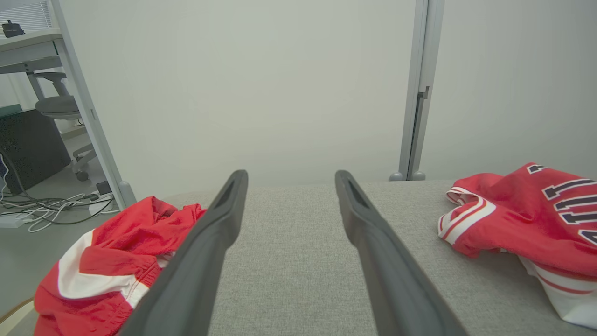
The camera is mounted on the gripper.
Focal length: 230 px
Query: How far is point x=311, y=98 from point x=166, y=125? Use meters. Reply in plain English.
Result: The direct distance between point x=311, y=98 and point x=166, y=125 works out to 0.467 meters.
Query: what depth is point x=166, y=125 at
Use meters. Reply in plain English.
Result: The camera sees point x=166, y=125 at a depth of 0.726 meters.
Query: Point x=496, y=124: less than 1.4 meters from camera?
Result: yes
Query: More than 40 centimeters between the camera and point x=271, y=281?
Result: no
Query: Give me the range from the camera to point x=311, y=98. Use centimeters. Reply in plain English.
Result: From the lens, point x=311, y=98 is about 65.7 centimeters away.
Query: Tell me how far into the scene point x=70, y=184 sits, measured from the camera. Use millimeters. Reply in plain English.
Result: Point x=70, y=184 sits 1399 millimeters from the camera.
